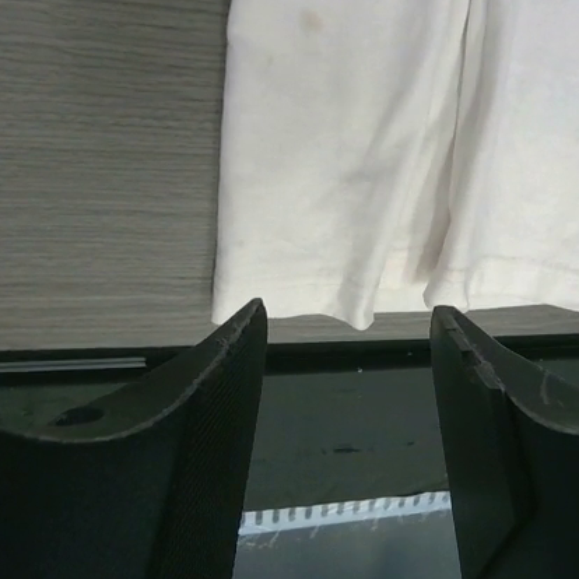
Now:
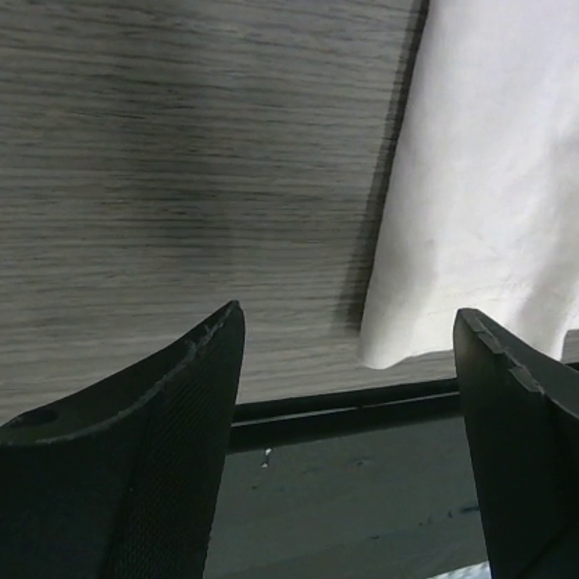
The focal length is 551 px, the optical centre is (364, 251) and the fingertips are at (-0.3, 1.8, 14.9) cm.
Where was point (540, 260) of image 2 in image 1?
[344, 257]
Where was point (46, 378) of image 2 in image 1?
[18, 318]
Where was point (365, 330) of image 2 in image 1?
[215, 300]
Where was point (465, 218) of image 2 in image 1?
[275, 227]
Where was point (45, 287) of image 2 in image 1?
[13, 264]
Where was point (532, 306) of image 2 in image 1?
[343, 290]
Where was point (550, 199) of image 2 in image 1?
[344, 215]
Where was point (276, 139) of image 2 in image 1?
[141, 179]
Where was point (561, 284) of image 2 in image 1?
[356, 274]
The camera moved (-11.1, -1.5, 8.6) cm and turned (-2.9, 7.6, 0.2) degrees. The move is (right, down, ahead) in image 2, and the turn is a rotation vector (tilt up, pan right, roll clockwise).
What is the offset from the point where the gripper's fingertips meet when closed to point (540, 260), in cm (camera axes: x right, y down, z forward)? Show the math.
Same point in image 1: (344, 257)
Lens distortion: small
Without the rotation = (344, 257) rotated by (2.9, -7.6, -0.2) degrees = (270, 229)
Disparity in x = 270 - 540 = -270 px
Pixels from centre = 270 - 364 = -94 px
Depth = (focal length * move right - pixels from centre * move ahead) / disparity = (551 * (-11.1) - (-94) * 8.6) / (-270) = (-6116.1 - (-808.4)) / (-270) = -5307.7 / (-270) = 19.7 cm
Right of the camera = (x - centre x) * depth / focal length = (540 - 364) * 19.7 / 551 = 6.3 cm
Down from the camera = (y - centre y) * depth / focal length = (260 - 251) * 19.7 / 551 = 0.3 cm
From the fingertips = (right, down, depth) - fingertips = (6.3, 0.3, 19.7) - (-0.3, 1.8, 14.9) = (6.6, -1.5, 4.8) cm
Would the fingertips close on that exact spot? no
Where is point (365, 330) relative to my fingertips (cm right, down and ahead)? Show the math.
Same point in image 1: (215, 300)
Lens distortion: small
Without the rotation = (215, 300) rotated by (2.9, -7.6, -0.2) degrees = (134, 274)
Disparity in x = 134 - 365 = -231 px
Pixels from centre = 134 - 364 = -230 px
Depth = (focal length * move right - pixels from centre * move ahead) / disparity = (551 * (-11.1) - (-230) * 8.6) / (-231) = (-6116.1 - (-1978)) / (-231) = -4138.1 / (-231) = 17.9 cm
Right of the camera = (x - centre x) * depth / focal length = (365 - 364) * 17.9 / 551 = 0.0 cm
Down from the camera = (y - centre y) * depth / focal length = (330 - 251) * 17.9 / 551 = 2.6 cm
From the fingertips = (right, down, depth) - fingertips = (0.0, 2.6, 17.9) - (-0.3, 1.8, 14.9) = (0.3, 0.8, 3.0) cm
Would the fingertips close on that exact spot? no
